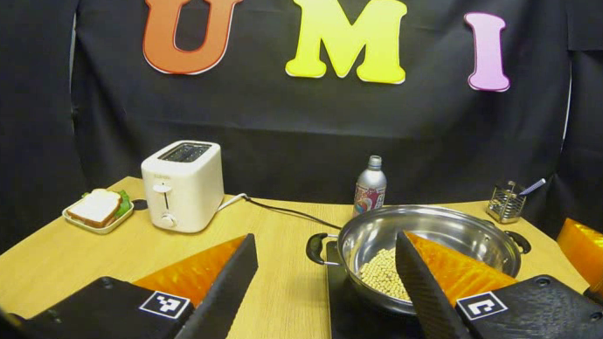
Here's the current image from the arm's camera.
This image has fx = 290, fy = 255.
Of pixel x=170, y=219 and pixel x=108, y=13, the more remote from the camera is pixel x=108, y=13.
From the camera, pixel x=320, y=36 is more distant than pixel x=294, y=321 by 12 inches.
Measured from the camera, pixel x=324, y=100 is 26 inches away.
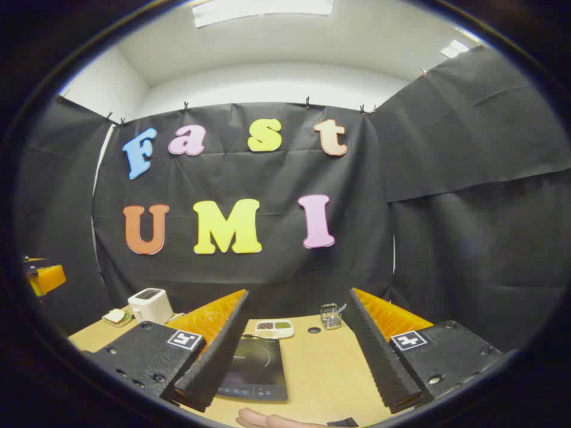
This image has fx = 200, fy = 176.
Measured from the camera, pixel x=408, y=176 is 32 inches away.
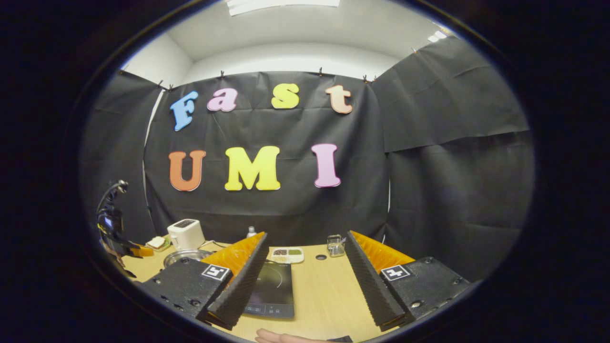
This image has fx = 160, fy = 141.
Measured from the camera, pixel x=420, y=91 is 22 inches away.
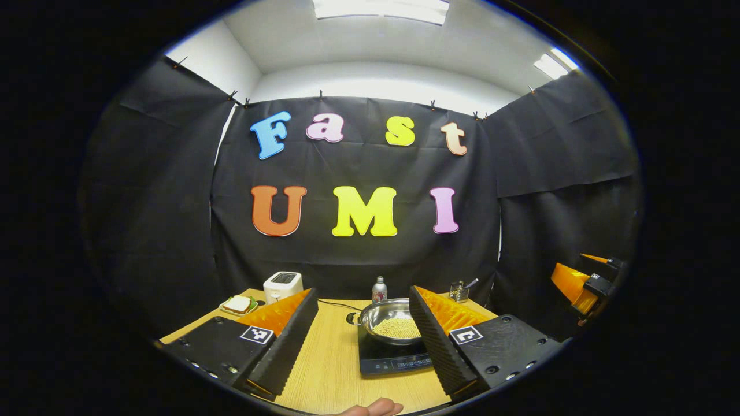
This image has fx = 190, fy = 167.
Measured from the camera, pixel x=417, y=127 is 40 inches away.
